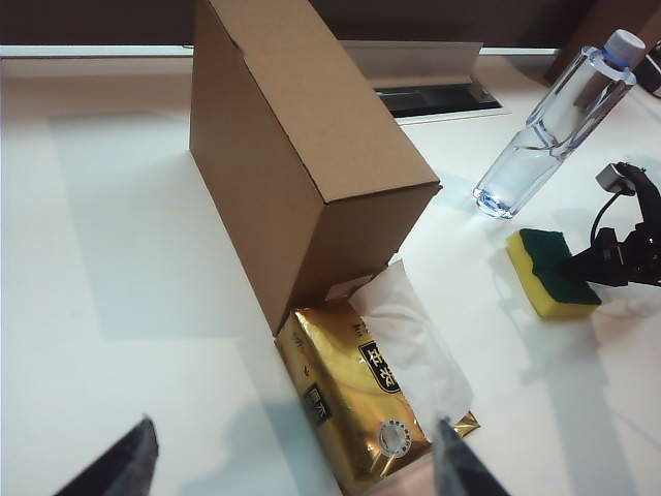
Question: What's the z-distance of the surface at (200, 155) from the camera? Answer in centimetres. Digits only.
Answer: 47.0

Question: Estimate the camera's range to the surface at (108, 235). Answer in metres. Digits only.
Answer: 0.409

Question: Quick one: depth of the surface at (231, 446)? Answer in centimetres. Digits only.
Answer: 33.6

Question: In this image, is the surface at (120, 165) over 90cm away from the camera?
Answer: No.

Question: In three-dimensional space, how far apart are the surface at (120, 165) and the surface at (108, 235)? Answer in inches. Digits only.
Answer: 3.4

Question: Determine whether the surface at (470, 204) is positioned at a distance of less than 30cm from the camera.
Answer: No.

